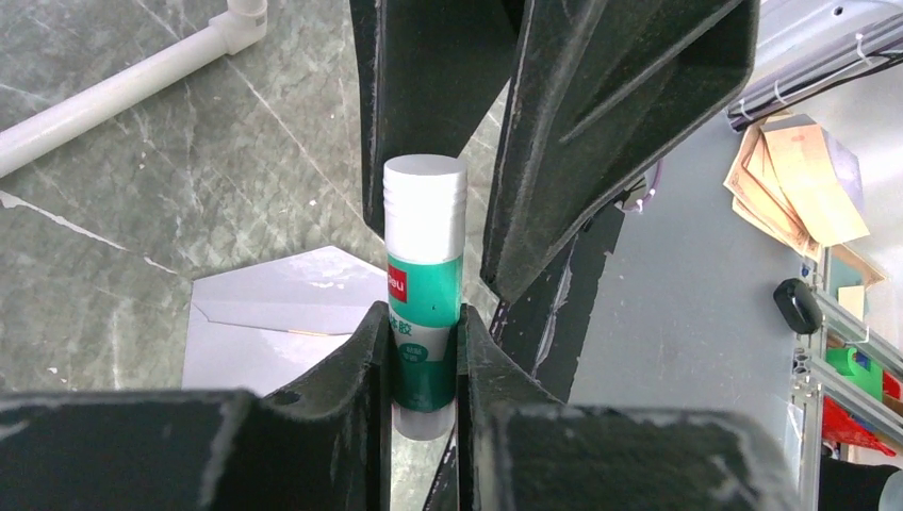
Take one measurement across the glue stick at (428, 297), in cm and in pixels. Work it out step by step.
True span ≈ 1.8 cm
Edge pixels: (389, 297), (460, 297)
Span in pixels = 460 - 389 = 71 px
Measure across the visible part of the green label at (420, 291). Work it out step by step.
True span ≈ 1.8 cm
Edge pixels: (390, 290), (460, 293)
Span in pixels = √((460 - 390)² + (293 - 290)²) = 70 px
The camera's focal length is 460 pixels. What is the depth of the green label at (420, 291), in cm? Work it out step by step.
Distance from the camera = focal length · true span / span in pixels = 460 · 1.8 / 70 = 11.8 cm
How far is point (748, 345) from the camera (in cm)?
67.3
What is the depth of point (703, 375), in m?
0.62
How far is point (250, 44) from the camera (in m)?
0.44
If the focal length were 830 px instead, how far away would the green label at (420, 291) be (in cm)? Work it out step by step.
Distance from the camera = focal length · true span / span in pixels = 830 · 1.8 / 70 = 21.3 cm
